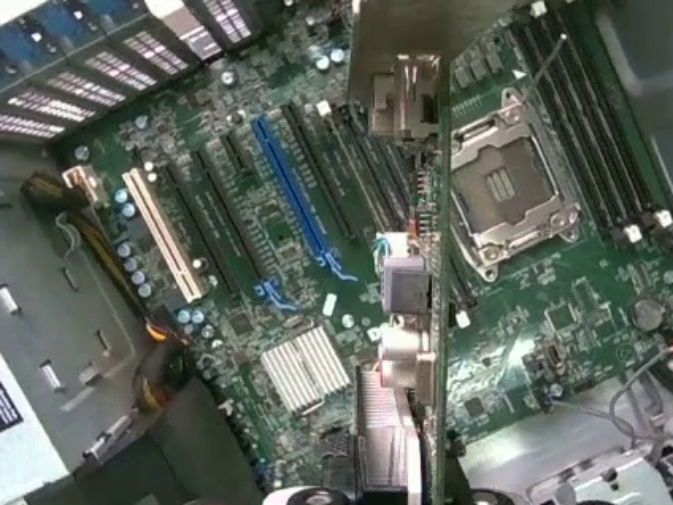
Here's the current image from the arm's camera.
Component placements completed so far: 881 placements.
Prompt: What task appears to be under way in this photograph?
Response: Work appears to be under way on the internal components of an open computer.

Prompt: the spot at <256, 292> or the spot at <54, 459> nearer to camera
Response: The spot at <54, 459>.

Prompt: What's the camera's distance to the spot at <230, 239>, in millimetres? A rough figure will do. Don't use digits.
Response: Three hundred ninety millimetres.

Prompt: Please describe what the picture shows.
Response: The picture shows a view into an open computer case, with a green motherboard bearing several slots and a metal-framed processor socket, and an upright circuit board in the foreground.

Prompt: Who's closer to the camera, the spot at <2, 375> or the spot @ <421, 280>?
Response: The spot @ <421, 280>.

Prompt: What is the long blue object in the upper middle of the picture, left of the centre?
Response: A blue expansion slot

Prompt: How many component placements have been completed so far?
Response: 881 placements

